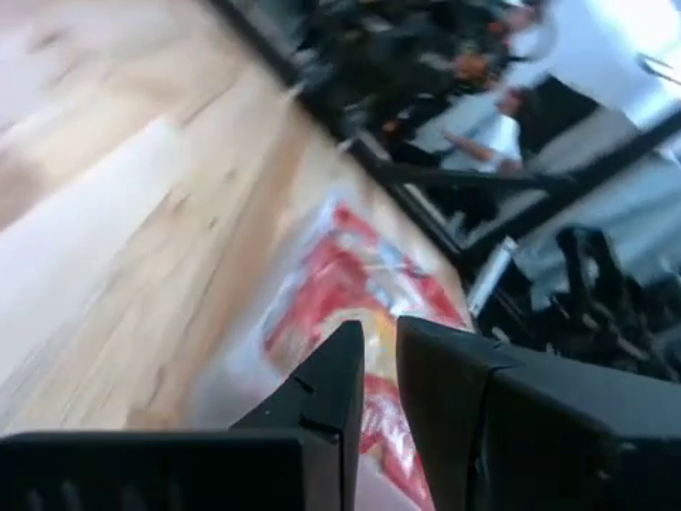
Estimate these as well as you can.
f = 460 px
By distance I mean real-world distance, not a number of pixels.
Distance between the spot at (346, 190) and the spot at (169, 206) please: Somewhere around 14.3 in.
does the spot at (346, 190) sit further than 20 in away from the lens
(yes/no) Yes.
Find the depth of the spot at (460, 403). Its depth is about 2.4 in.
